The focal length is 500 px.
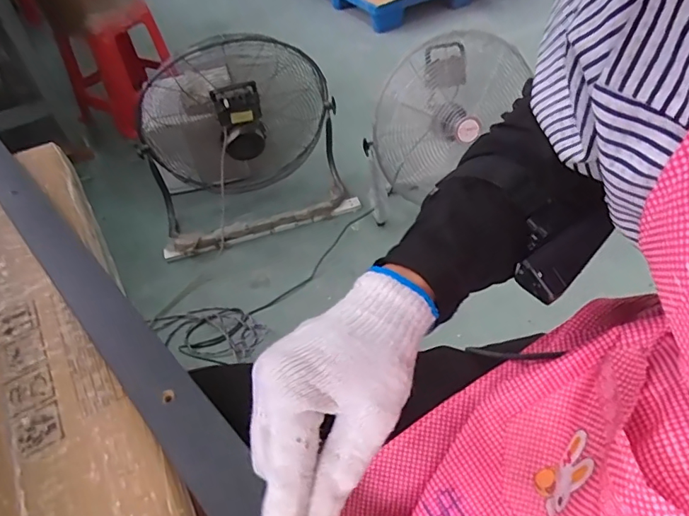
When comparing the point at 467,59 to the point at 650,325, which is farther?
the point at 467,59

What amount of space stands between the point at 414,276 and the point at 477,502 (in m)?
0.175

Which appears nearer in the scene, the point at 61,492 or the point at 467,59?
the point at 61,492

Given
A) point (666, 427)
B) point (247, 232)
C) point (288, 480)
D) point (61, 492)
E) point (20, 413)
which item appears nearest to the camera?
point (288, 480)

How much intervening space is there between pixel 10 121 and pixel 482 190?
1900 mm

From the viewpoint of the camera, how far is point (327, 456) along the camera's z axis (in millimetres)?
250

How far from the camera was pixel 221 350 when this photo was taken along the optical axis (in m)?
1.281

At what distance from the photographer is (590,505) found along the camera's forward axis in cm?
26.6

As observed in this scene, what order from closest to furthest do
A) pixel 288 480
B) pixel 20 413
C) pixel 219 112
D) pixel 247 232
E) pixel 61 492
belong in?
pixel 288 480 → pixel 61 492 → pixel 20 413 → pixel 219 112 → pixel 247 232

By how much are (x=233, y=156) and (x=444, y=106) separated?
0.656 m

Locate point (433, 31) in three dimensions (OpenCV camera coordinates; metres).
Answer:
(0.477, -1.219, 2.677)

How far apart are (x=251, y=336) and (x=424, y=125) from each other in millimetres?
805

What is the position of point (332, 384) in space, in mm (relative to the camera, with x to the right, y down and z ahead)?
(-6, 63, 248)

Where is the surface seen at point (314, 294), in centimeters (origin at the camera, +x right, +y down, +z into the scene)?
(-8.7, 10.6, 144.4)

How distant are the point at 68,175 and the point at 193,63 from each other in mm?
965

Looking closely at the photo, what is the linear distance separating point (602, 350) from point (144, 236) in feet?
4.964

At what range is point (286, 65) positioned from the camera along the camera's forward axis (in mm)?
1394

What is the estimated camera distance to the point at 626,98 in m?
0.218

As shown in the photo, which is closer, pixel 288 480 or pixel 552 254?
pixel 288 480

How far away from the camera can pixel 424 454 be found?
0.373m

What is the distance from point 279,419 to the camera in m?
0.241

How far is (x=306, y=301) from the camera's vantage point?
143.4cm

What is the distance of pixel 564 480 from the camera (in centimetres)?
30.6
